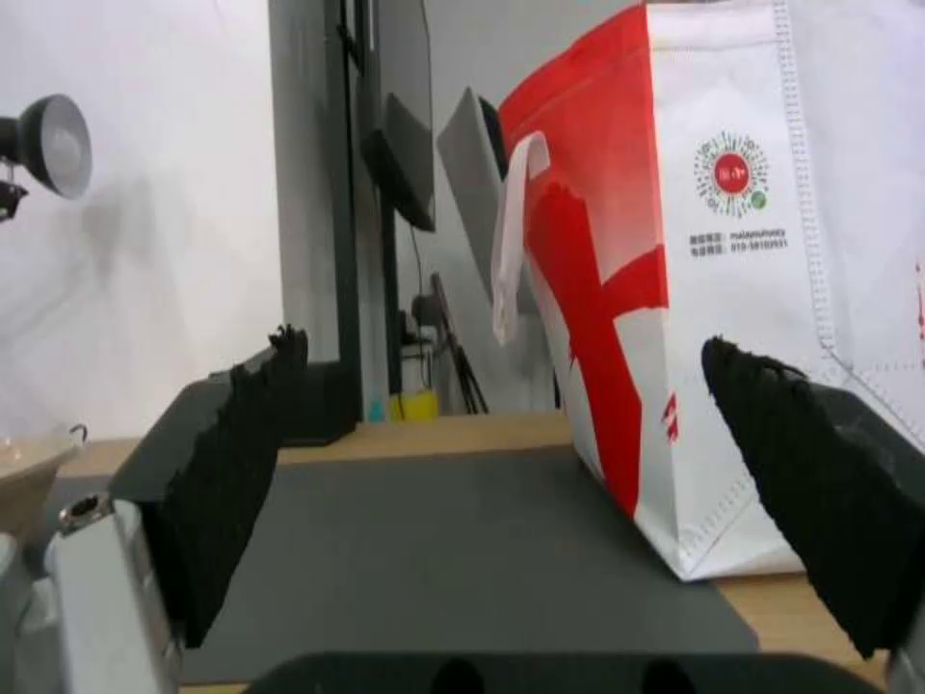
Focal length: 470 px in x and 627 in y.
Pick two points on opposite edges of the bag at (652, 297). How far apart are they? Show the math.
Physical size ≈ 23.3 cm
Edges: (494, 322), (826, 270)
Size in the image = √((826 − 494)² + (322 − 270)²) = 336 px
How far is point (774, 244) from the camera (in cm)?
28.2
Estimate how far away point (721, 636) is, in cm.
23.6
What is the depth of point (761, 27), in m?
0.304
